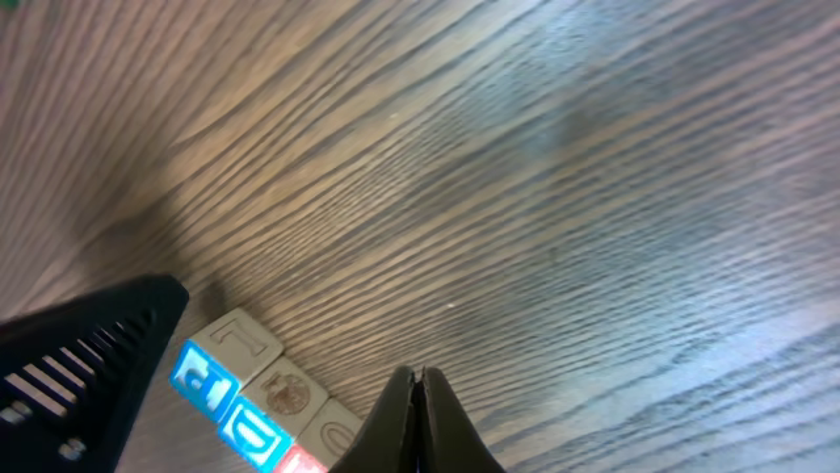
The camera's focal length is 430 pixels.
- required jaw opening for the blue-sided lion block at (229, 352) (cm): 3
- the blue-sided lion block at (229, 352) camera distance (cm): 18
